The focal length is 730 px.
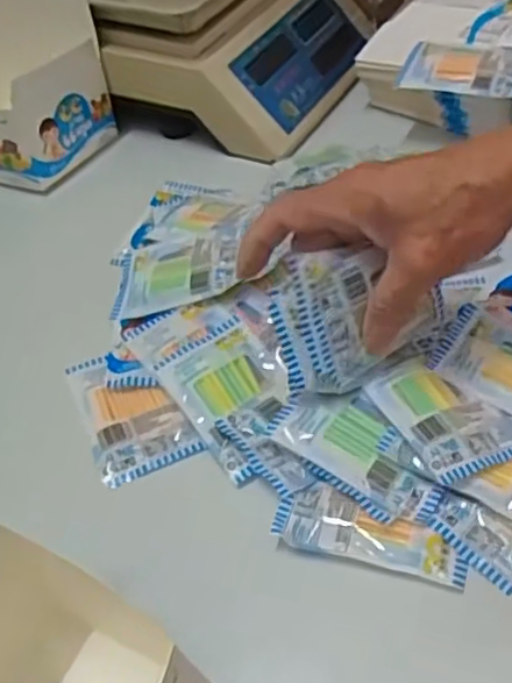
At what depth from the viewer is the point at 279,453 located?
0.40 metres

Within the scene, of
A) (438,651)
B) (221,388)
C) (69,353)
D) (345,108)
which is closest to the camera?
(438,651)

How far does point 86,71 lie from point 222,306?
27.7cm

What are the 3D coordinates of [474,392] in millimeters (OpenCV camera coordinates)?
(127, 30, 413)

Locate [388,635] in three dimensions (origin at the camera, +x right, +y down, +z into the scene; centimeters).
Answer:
(6.4, 14.2, 33.9)

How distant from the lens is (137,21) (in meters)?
0.62

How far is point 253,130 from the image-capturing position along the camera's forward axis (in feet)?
2.03

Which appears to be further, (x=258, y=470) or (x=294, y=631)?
(x=258, y=470)

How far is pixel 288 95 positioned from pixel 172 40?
4.09 inches

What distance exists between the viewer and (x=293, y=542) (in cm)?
37.1

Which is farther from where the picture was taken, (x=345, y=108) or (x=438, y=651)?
(x=345, y=108)

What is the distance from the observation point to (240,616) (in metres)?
0.36

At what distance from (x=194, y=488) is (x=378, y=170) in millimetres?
197

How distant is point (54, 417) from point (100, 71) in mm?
298

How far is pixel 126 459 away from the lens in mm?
426

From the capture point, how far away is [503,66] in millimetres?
575

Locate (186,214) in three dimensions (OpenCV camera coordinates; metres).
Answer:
(-0.050, -0.092, 0.553)

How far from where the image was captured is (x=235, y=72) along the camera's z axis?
626 millimetres

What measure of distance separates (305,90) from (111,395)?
13.93 inches

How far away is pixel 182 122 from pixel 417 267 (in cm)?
37.1

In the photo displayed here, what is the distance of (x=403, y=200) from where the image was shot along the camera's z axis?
360 millimetres

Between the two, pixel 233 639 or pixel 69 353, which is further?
pixel 69 353

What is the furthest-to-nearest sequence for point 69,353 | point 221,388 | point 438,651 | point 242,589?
point 69,353 → point 221,388 → point 242,589 → point 438,651
